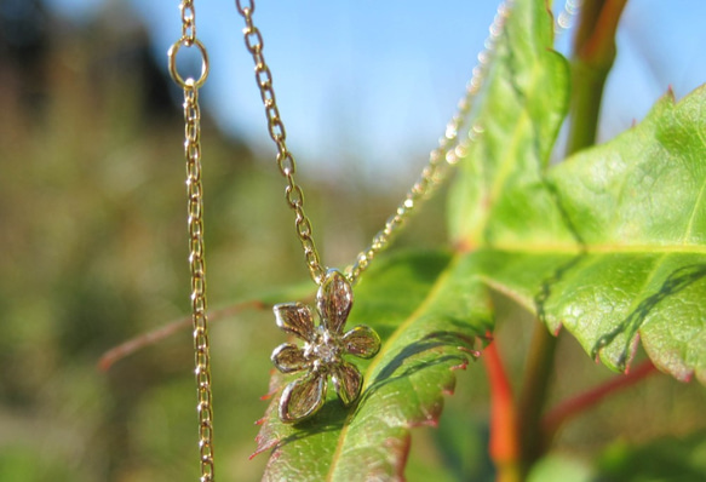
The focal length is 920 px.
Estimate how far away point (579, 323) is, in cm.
6.3
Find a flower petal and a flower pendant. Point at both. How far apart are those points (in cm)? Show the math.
Flower petal: at (334, 300), depth ≈ 7.1 cm
Flower pendant: at (321, 350), depth ≈ 7.0 cm
Offset in the image plane ≈ 0.4 cm
Depth offset = 7.1 − 7.0 = 0.1 cm
Total distance = √(offset in the image plane² + depth offset²) = √(0.4² + 0.1²) = 0.4 cm
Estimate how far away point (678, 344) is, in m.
0.057
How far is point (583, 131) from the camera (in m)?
0.079
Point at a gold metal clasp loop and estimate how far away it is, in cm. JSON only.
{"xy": [176, 70], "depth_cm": 7.3}
